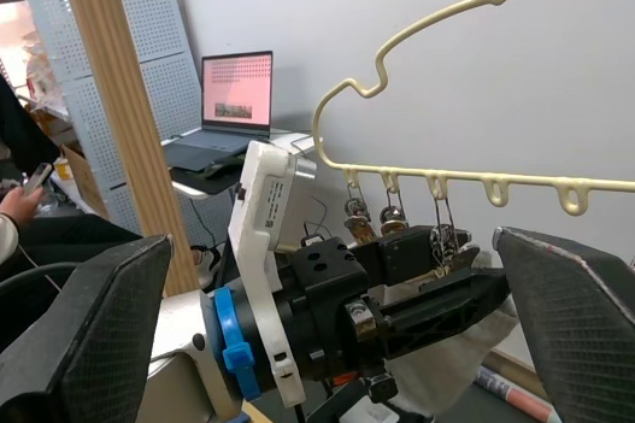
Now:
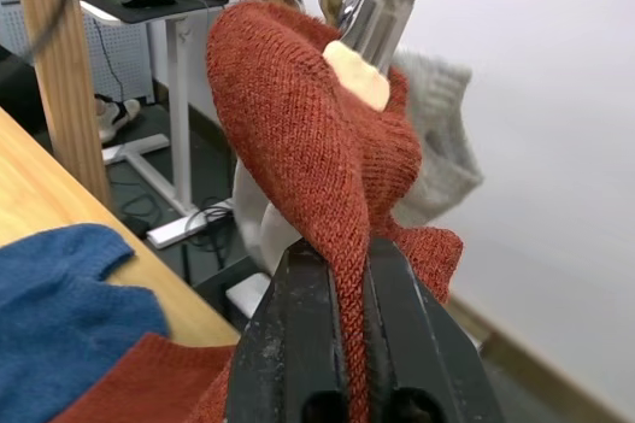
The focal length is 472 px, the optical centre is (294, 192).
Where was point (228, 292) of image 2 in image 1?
[341, 420]
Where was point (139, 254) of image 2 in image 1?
[254, 419]
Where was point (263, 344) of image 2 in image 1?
on the gripper
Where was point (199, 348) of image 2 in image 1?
out of view
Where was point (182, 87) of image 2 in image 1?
hidden
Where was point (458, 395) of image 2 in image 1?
on the gripper
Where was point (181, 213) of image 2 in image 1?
hidden
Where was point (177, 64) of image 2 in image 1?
hidden
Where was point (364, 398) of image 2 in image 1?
out of view
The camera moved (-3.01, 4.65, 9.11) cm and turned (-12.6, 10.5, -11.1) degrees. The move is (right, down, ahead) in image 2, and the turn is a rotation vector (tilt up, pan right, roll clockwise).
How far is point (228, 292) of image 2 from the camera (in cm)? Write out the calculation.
In image 1: (341, 420)
Lens distortion: small
With the camera's turn undone = (341, 420) rotated by (12.6, -10.5, 11.1) degrees = (222, 300)
Parallax in y = 300 − 292 = 8 px, too small to triangulate
Depth by eye ≈ 101.5 cm
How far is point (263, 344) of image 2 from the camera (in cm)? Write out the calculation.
In image 1: it moves with the camera, so can't triangulate
Depth by eye ≈ 6.4 cm
